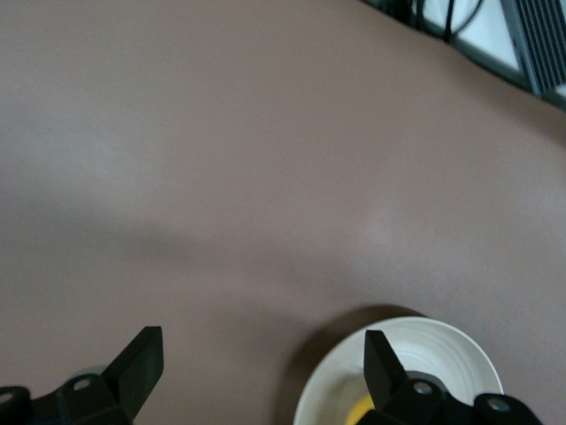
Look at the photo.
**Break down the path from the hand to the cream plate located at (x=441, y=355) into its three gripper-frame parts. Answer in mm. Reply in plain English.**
150 mm to the right, 75 mm down and 135 mm forward, relative to the hand.

